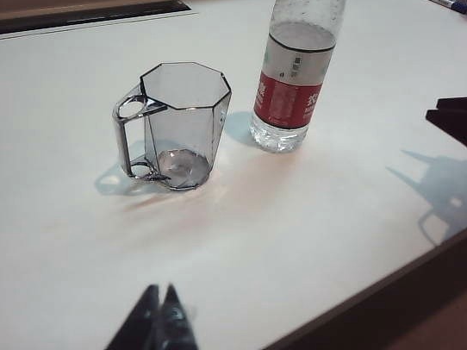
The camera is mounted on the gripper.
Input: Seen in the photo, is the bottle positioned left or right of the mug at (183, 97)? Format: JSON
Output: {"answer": "right"}
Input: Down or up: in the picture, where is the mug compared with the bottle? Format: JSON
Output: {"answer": "down"}
